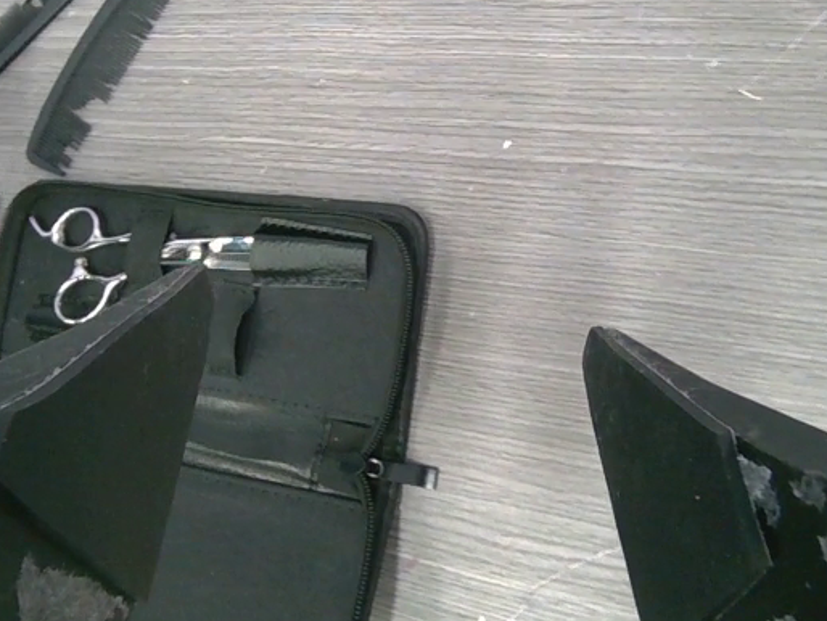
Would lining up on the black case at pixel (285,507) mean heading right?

no

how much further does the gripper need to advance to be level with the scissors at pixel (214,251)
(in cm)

~12.0 centimeters

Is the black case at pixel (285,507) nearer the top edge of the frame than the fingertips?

no

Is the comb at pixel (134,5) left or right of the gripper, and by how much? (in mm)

137 millimeters to the left

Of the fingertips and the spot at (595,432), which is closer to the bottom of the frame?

the spot at (595,432)

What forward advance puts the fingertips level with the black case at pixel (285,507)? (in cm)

~2.5 centimeters

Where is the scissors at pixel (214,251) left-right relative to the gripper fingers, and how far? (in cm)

8.1 centimeters to the left

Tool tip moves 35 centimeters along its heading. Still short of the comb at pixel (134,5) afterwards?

no

